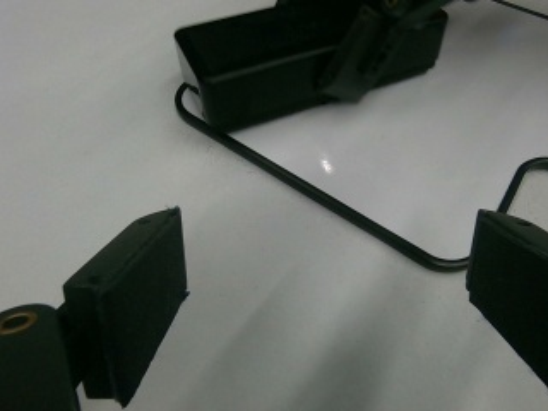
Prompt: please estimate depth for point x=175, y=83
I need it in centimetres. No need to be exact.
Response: around 21 centimetres

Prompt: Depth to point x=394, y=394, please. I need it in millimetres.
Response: around 119 millimetres

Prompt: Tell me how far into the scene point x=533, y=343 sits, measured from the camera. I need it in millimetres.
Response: around 71 millimetres

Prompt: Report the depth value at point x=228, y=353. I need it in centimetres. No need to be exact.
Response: around 13 centimetres

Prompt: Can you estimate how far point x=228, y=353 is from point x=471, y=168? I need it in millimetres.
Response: around 131 millimetres

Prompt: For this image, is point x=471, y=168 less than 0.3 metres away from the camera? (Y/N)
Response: Y

